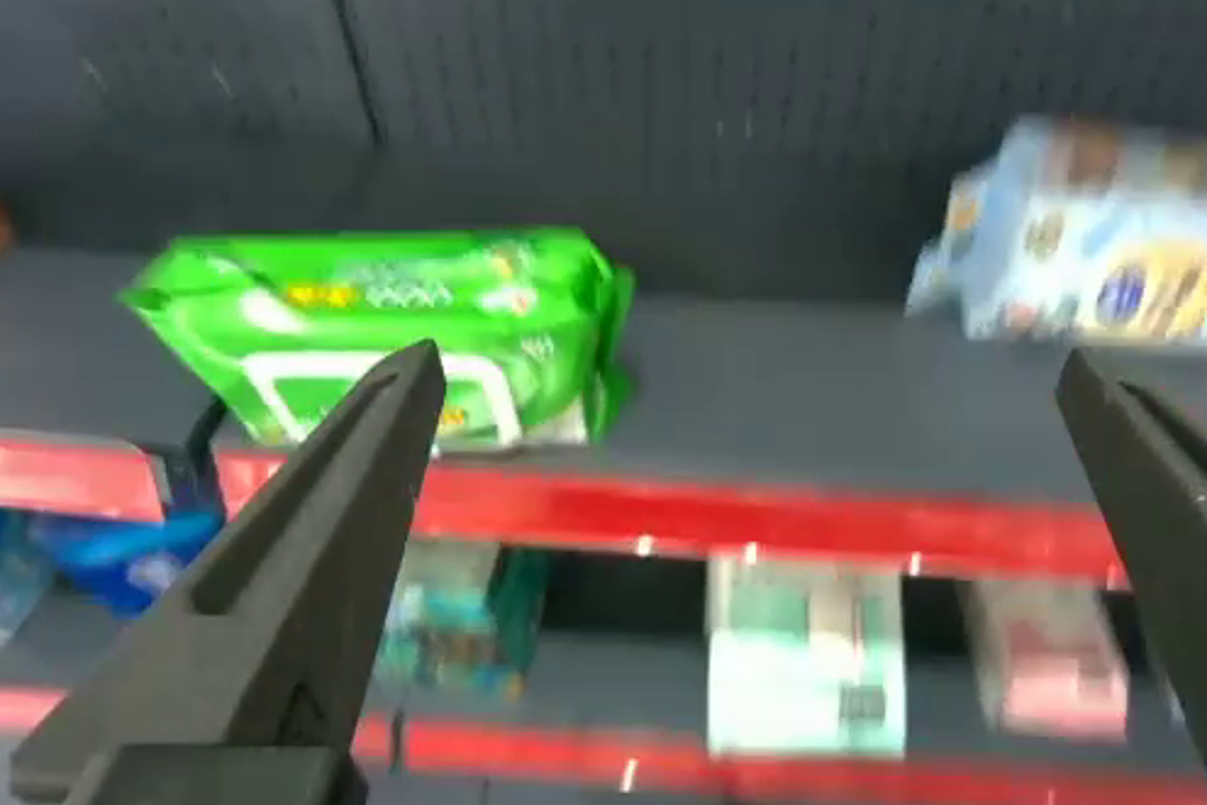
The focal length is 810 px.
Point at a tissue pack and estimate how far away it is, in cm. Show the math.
Position in the image: (1186, 235)
Endpoints: (1166, 347), (1184, 135)
Size in pixels = sqrt((1184 - 1166)**2 + (347 - 135)**2) = 213 px
True size ~ 11.7 cm
Depth = focal length * true size / size in pixels = 810 * 11.7 / 213 = 44.5 cm
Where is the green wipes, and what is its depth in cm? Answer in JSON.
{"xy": [393, 323], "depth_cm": 34.5}
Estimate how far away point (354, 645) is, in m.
0.098
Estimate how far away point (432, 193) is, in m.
0.579
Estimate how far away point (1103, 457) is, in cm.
11.7
